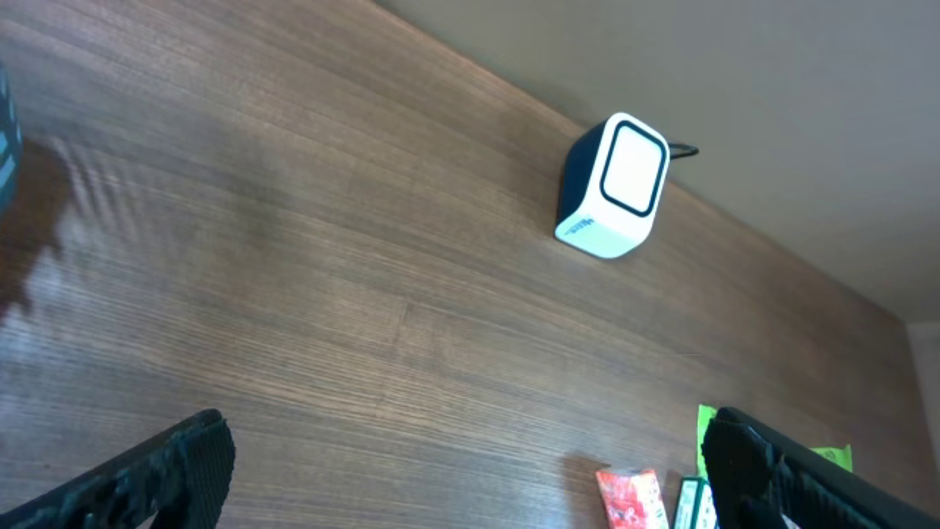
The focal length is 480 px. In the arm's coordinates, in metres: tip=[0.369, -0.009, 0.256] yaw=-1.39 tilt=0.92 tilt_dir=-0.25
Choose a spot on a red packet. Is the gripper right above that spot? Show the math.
Red packet: pixel (632, 494)
Spot straight below the gripper: (274, 436)
Error right in the picture ~ 0.285 m
Error up in the picture ~ -0.043 m
Picture right, in the arm's axes = (cos(yaw), sin(yaw)) = (cos(-1.39), sin(-1.39)) = (0.180, -0.984)
Picture up, in the arm's axes = (-sin(yaw), cos(yaw)) = (0.984, 0.180)
Move = error right * picture right + error up * picture up = 0.285 * (0.180, -0.984) + (-0.043) * (0.984, 0.180) = (0.009, -0.288) m
Goal = tip + move = (0.369, -0.009) + (0.009, -0.288) = (0.378, -0.297) m
Distance to move = sqrt(0.009**2 + (-0.288)**2) = 0.288 m
Lined up (within 0.02 m)? 0.288 >= 0.02, so no
